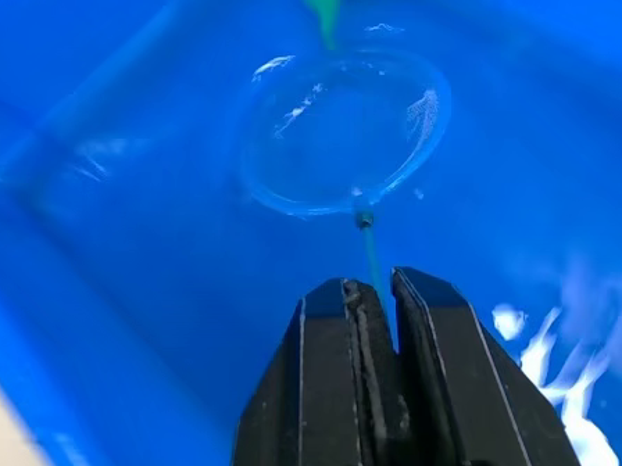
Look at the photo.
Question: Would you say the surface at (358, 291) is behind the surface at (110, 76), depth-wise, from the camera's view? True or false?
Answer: False

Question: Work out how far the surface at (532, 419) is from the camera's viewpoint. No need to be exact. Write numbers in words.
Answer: Fifty-nine millimetres

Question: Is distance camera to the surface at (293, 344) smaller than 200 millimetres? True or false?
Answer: True

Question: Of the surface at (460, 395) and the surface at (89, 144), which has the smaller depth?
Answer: The surface at (460, 395)

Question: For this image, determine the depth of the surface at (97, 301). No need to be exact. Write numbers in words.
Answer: One hundred seventy-eight millimetres

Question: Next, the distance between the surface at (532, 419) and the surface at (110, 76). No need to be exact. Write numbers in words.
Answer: Two hundred five millimetres

